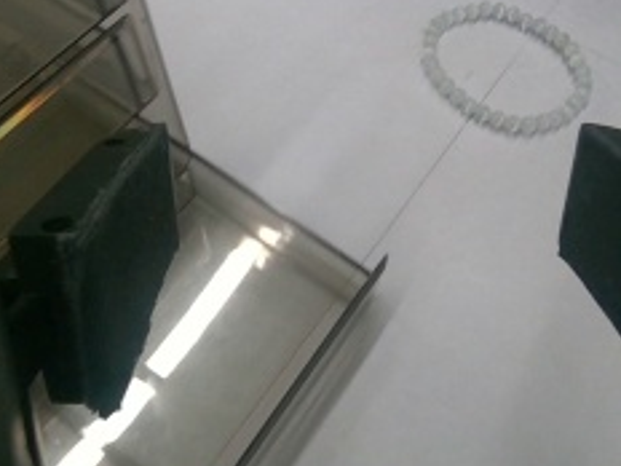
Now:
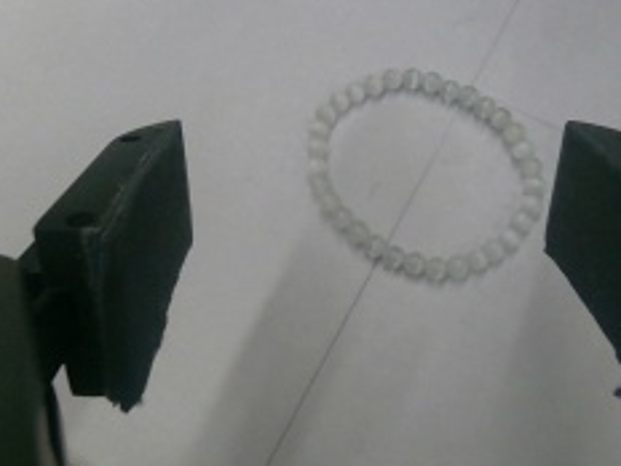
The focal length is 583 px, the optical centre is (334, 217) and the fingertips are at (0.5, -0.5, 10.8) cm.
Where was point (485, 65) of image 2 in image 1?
[552, 11]
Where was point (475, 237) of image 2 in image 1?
[541, 109]
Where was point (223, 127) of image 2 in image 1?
[362, 26]
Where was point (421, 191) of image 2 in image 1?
[502, 80]
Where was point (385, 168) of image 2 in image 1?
[478, 62]
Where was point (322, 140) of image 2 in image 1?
[434, 37]
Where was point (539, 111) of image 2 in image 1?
[588, 43]
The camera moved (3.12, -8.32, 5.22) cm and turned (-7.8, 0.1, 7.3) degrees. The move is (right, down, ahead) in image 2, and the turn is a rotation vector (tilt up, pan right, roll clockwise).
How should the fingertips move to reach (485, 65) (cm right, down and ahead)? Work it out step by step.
In image 1: (552, 11)
Lens distortion: small
With the camera's turn undone = (552, 11) rotated by (7.8, -0.1, -7.3) degrees = (530, -112)
Disparity in y = -112 - 65 = -177 px
Pixels from centre = -112 - 217 = -329 px
Depth = (focal length × move down - pixels from centre × move ahead) / disparity = (583 × (-8.32) - (-329) × 5.22) / (-177) = (-4850.56 - (-1717.38)) / (-177) = -3133.18 / (-177) = 17.7 cm
Right of the camera = (x - centre x) × depth / focal length = (485 - 334) × 17.7 / 583 = 4.6 cm
Down from the camera = (y - centre y) × depth / focal length = (65 - 217) × 17.7 / 583 = -4.6 cm
Offset = (right, down, depth) - fingertips = (4.6, -4.6, 17.7) - (0.5, -0.5, 10.8) = (4.1, -4.1, 6.9) cm
Between the fingers? no
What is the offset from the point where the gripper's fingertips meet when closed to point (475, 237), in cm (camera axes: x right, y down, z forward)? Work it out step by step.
In image 1: (541, 109)
Lens distortion: small
With the camera's turn undone = (541, 109) rotated by (7.8, -0.1, -7.3) degrees = (527, -2)
Disparity in y = -2 - 237 = -239 px
Pixels from centre = -2 - 217 = -219 px
Depth = (focal length × move down - pixels from centre × move ahead) / disparity = (583 × (-8.32) - (-219) × 5.22) / (-239) = (-4850.56 - (-1143.18)) / (-239) = -3707.38 / (-239) = 15.5 cm
Right of the camera = (x - centre x) × depth / focal length = (475 - 334) × 15.5 / 583 = 3.7 cm
Down from the camera = (y - centre y) × depth / focal length = (237 - 217) × 15.5 / 583 = 0.5 cm
Offset = (right, down, depth) - fingertips = (3.7, 0.5, 15.5) - (0.5, -0.5, 10.8) = (3.2, 1.0, 4.7) cm
Between the fingers? no
